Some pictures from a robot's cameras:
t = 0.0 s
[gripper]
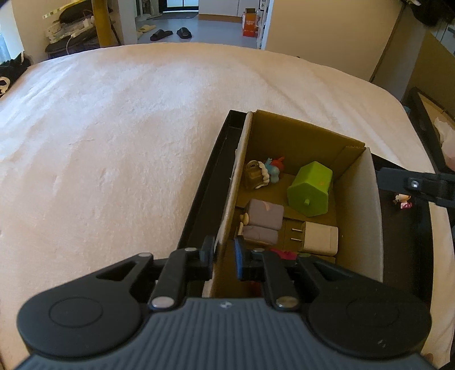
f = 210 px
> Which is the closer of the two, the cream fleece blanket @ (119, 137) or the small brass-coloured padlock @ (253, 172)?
the small brass-coloured padlock
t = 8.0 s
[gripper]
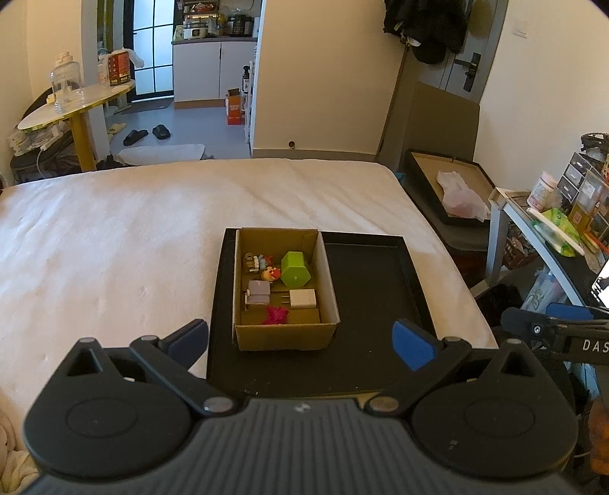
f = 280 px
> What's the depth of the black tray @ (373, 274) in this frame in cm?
55.5 centimeters
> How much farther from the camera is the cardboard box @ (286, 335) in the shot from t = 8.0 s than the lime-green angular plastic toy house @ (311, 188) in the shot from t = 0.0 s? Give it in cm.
16.3 centimeters
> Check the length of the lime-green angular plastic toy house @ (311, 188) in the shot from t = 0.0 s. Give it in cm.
6.2 centimeters
